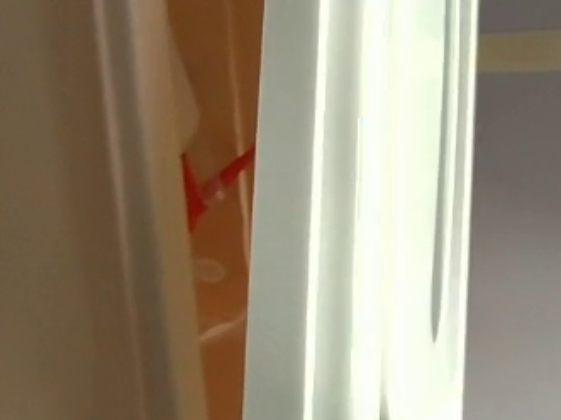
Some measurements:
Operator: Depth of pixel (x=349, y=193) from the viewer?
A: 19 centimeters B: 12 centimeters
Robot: B
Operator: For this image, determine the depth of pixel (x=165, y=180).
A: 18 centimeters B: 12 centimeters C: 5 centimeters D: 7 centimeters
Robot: A
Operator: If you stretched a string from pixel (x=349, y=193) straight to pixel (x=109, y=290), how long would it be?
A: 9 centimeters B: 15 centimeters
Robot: A
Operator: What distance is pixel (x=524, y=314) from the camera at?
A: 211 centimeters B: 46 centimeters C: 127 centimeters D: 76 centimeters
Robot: D
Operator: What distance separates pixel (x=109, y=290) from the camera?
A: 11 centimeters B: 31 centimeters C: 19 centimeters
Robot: C
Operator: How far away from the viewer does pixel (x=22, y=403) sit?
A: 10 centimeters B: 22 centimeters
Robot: B
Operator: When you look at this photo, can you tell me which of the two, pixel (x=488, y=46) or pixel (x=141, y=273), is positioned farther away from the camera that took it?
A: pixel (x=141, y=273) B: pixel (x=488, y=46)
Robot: B
